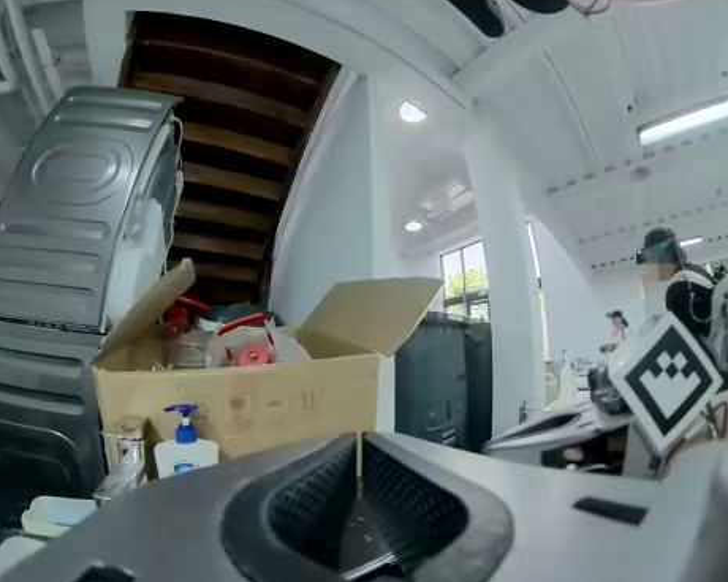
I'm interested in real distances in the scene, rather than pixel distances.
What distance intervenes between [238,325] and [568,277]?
225.40 inches

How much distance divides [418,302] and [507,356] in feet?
2.97

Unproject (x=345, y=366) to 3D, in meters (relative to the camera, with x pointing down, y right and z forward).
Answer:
(0.142, -0.034, 0.435)

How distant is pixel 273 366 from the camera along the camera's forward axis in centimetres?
36.8

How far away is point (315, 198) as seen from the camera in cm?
151.2

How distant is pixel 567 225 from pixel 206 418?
12.196 ft

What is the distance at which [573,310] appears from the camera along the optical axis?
395.4cm

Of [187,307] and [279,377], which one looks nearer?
[279,377]

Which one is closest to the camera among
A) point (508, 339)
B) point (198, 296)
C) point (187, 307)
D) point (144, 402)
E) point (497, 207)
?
point (144, 402)

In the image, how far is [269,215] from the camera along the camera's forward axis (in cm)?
182.9

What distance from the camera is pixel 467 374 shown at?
50.18 inches

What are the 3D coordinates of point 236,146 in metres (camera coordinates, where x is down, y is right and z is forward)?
(-0.962, -0.813, 1.326)

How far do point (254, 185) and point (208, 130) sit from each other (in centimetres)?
49.2

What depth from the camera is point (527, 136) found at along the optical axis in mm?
1665

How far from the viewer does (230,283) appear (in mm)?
2062

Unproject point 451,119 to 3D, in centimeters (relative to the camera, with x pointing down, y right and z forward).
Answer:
(-117.3, 60.0, 141.0)

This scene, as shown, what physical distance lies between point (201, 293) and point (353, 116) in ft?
6.36

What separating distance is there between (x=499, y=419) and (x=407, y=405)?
0.64m

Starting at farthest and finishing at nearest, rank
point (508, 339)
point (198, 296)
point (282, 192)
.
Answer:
point (198, 296)
point (282, 192)
point (508, 339)

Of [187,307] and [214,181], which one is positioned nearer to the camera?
[187,307]

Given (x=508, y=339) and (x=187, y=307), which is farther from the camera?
(x=508, y=339)

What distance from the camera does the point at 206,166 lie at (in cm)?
139.2

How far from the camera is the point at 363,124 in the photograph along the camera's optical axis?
1.08 meters
